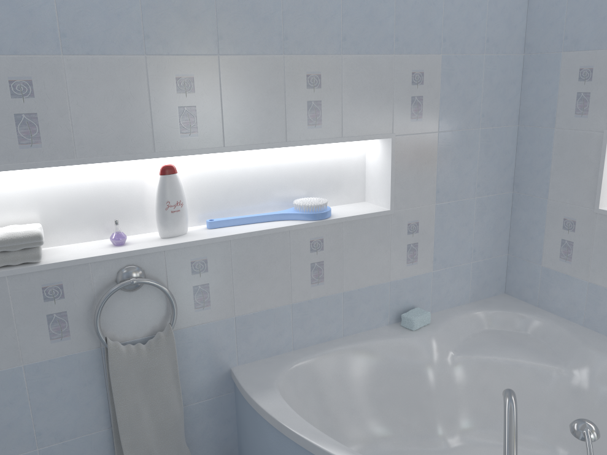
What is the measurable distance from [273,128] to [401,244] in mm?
838

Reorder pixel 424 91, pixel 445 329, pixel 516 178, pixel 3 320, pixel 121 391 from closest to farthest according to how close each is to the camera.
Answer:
pixel 3 320 < pixel 121 391 < pixel 424 91 < pixel 445 329 < pixel 516 178

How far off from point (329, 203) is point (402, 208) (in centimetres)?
33

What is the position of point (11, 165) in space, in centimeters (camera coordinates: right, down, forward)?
(-90, -19, 169)

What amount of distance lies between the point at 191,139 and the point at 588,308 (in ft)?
6.23

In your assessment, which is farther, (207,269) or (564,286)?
(564,286)

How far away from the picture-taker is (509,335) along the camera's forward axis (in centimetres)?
263

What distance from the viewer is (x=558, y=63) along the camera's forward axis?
2.42m

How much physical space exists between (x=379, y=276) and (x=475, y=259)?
59cm

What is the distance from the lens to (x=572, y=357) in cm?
234

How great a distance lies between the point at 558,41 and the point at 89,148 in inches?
79.3

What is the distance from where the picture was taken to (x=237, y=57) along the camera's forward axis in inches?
76.6

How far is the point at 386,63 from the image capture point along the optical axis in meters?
2.24

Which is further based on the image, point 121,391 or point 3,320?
point 121,391

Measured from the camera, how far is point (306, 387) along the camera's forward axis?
7.40 ft

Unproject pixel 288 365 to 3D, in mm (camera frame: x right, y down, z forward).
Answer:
(-63, 566, 2238)

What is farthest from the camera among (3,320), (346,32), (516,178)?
(516,178)

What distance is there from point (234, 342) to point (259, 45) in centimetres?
115

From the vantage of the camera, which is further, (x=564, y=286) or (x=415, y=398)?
(x=564, y=286)

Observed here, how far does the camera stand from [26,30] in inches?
64.2

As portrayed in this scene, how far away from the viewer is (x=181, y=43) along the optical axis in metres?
1.84

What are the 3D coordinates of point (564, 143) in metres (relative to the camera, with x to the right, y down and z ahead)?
(1.18, -0.38, 2.45)

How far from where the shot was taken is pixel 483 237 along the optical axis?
2.73m
